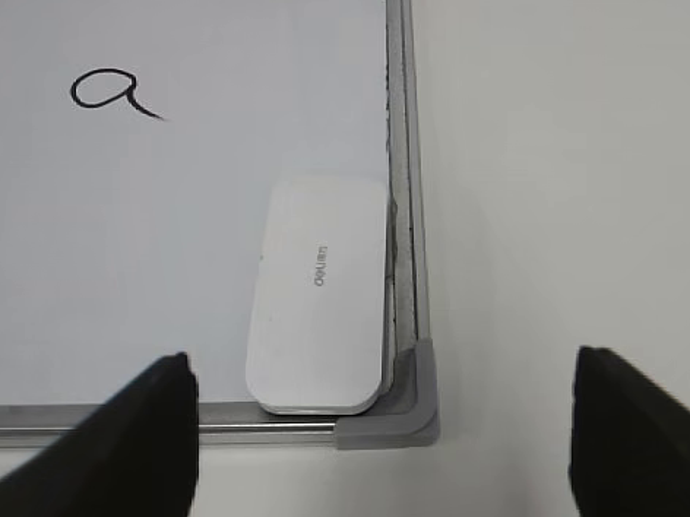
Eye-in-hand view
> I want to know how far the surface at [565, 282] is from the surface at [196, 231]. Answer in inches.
Around 7.8 in.
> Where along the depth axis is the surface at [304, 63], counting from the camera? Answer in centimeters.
About 46.2 cm.
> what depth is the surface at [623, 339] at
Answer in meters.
I'd estimate 0.347 m.
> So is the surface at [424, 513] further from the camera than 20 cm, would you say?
Yep.
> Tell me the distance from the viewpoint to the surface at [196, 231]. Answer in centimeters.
That's 39.1 cm.
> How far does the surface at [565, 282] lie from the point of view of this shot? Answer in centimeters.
The depth is 36.8 cm.
